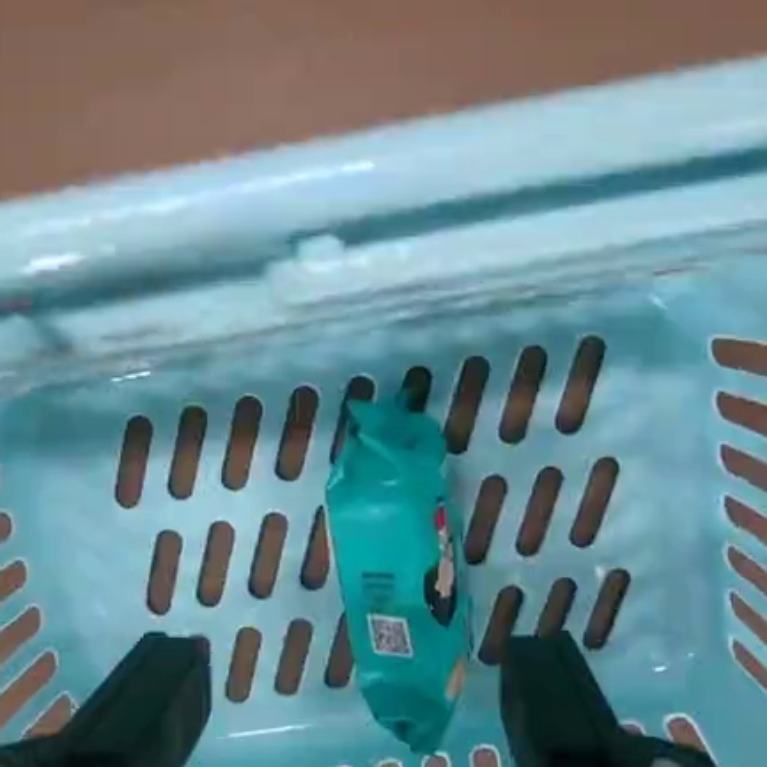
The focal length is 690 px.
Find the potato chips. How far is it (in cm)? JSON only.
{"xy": [394, 576], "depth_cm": 22.8}
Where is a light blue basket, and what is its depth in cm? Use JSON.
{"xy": [362, 197], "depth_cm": 7.4}
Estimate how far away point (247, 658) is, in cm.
28.8
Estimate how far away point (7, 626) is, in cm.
24.5
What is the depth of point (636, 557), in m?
0.28
